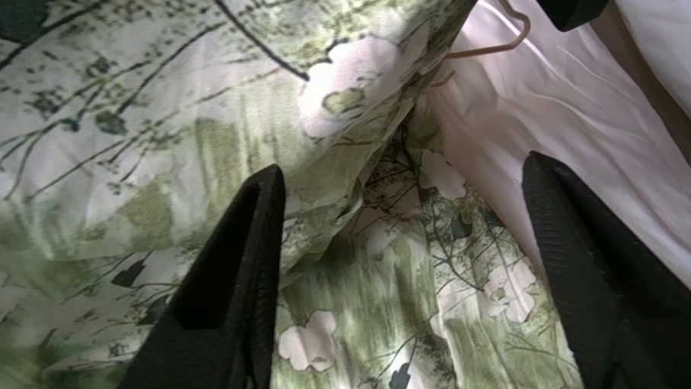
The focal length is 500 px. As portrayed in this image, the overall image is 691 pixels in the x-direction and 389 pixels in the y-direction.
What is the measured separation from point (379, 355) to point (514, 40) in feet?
1.167

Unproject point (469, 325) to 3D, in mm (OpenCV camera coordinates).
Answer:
(93, 98, 366)

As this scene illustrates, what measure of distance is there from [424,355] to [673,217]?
0.940ft

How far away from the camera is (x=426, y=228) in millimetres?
384

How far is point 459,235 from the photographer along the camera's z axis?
1.221 feet

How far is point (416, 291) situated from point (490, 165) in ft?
0.454

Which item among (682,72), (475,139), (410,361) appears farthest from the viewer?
(682,72)

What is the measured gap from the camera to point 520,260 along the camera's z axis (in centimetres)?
38.1

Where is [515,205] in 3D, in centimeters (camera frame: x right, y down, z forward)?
(14.5, 1.0, 42.0)

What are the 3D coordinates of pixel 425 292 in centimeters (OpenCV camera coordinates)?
(6.0, 7.4, 37.1)

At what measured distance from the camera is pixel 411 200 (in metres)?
0.402

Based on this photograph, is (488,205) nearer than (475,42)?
Yes

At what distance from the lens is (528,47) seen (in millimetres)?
513

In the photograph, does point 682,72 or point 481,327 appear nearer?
point 481,327

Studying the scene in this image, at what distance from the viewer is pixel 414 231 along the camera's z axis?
37.9cm

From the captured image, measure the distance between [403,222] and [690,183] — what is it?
32.1 cm

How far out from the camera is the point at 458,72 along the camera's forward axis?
1.568 feet

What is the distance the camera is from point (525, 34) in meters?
0.519

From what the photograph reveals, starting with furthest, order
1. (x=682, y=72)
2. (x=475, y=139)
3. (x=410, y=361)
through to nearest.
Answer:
(x=682, y=72) > (x=475, y=139) > (x=410, y=361)

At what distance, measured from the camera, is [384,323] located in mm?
353

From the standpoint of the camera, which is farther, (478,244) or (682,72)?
(682,72)

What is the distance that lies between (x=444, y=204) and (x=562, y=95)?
0.211 meters

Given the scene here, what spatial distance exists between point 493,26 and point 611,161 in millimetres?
183
